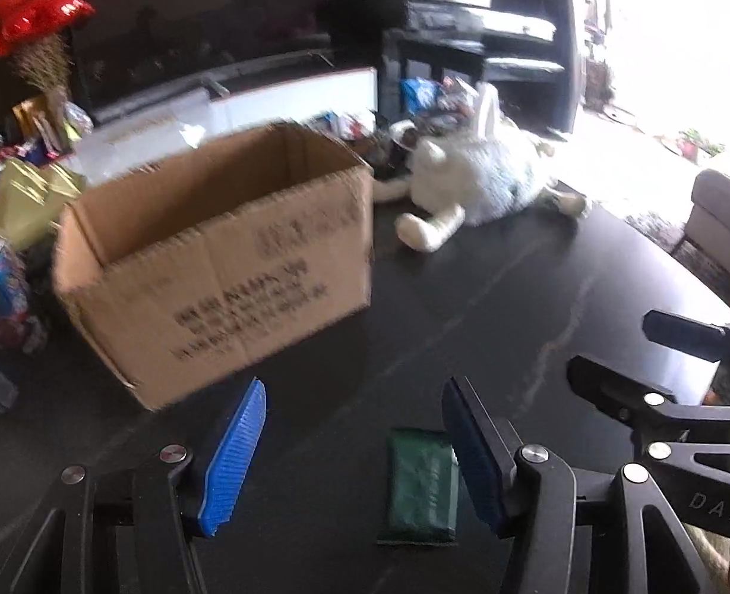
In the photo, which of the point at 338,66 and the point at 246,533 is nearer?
the point at 246,533

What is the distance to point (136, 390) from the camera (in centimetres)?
24.3

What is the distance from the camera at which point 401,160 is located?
0.58 meters

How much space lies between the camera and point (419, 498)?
0.22 meters

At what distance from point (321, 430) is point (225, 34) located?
1653mm

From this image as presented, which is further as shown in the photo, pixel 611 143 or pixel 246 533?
pixel 611 143

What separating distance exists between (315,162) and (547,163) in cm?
36.4

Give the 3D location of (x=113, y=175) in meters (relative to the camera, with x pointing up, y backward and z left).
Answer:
(0.164, -0.391, 0.342)

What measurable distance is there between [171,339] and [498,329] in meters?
0.29

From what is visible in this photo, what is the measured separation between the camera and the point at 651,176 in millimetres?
1688

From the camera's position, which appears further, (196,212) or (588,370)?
(196,212)

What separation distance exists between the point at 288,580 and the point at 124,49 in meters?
1.72

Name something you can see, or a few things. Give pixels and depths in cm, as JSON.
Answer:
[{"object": "cardboard box", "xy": [221, 255], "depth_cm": 22.1}, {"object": "dark table", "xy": [536, 302], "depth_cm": 36.1}, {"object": "green snack packet", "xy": [422, 487], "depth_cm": 22.7}]

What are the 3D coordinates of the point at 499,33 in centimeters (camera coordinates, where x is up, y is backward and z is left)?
(134.1, -142.0, -70.6)

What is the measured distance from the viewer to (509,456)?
75 mm

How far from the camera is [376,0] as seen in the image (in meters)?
1.19

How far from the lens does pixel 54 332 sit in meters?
0.33

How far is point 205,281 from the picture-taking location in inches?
8.88
